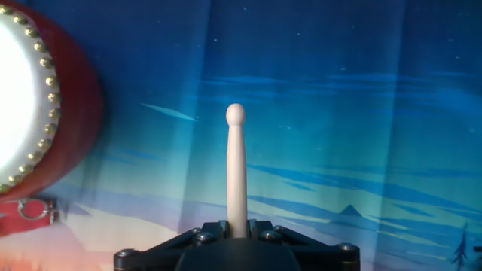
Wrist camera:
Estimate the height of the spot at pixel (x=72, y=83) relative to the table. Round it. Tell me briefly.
It's 3 inches up.

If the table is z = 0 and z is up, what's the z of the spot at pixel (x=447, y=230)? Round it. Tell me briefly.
It's 0 inches up.

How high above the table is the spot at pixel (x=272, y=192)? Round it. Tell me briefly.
It's 0 inches up.

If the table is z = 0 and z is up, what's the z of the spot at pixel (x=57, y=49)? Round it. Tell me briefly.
It's 3 inches up.

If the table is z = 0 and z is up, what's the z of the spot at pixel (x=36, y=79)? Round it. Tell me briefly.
Its height is 4 inches.

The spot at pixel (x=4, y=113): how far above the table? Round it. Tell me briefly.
It's 5 inches up.

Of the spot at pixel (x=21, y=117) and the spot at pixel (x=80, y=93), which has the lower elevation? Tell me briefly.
The spot at pixel (x=80, y=93) is lower.

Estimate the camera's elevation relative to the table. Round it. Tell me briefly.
It's 15 inches up.

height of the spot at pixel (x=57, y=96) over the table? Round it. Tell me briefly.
It's 4 inches up.

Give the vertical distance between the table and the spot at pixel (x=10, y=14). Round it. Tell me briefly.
Its height is 4 inches.

